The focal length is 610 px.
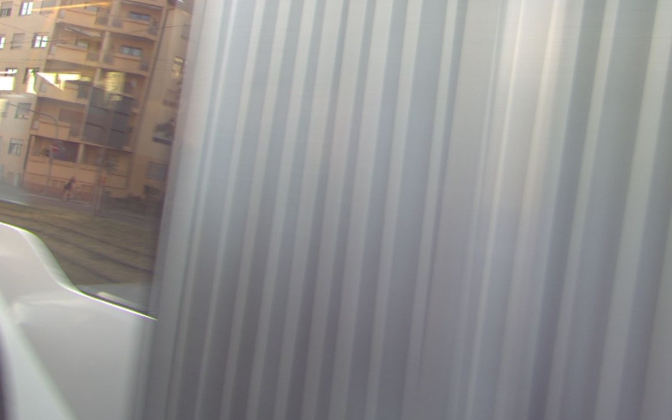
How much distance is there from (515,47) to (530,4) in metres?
0.10

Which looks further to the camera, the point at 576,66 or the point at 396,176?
the point at 396,176

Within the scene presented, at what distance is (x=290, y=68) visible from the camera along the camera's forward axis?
128 centimetres

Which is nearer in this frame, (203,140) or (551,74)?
(551,74)

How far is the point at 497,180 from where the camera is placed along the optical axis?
1009 millimetres

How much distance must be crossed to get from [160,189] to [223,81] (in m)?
0.31

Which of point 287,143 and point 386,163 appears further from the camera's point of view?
point 287,143

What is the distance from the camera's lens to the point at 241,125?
1467 mm

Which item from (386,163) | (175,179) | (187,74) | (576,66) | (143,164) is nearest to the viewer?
(576,66)

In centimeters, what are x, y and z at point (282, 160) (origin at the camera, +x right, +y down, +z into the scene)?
(-11, -10, 133)

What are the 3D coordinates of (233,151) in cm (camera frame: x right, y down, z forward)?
(-22, -12, 140)

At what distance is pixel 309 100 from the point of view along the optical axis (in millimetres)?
1374

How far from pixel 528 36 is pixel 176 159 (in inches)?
32.5

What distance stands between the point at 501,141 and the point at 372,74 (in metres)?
0.31

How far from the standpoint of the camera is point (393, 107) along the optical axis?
119cm

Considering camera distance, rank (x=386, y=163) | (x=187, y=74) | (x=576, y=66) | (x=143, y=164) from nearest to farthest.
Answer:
(x=576, y=66), (x=386, y=163), (x=187, y=74), (x=143, y=164)

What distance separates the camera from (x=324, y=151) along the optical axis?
1.29m

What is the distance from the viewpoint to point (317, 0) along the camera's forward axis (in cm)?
126

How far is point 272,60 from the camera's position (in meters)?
1.40

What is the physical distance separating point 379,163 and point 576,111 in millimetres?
389

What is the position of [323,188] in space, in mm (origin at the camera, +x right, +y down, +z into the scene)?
(-25, -44, 1306)

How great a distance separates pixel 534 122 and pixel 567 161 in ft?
0.28

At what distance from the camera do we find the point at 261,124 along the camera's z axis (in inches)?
50.9
